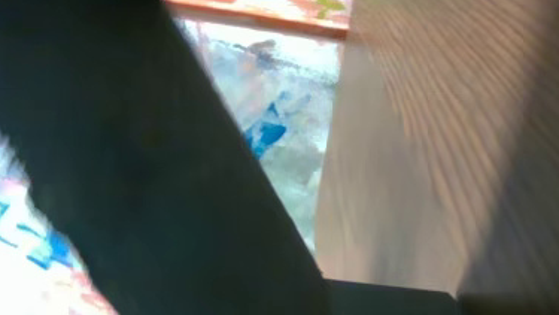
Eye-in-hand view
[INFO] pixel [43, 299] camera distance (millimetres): 1261
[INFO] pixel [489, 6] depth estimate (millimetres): 277
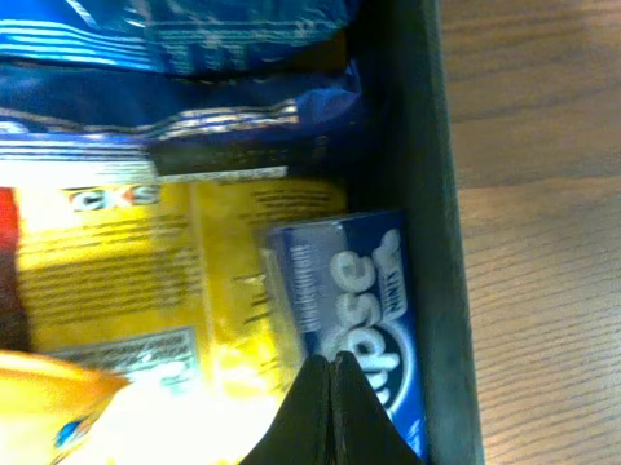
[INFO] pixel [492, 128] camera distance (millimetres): 172
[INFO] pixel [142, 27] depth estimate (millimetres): 104
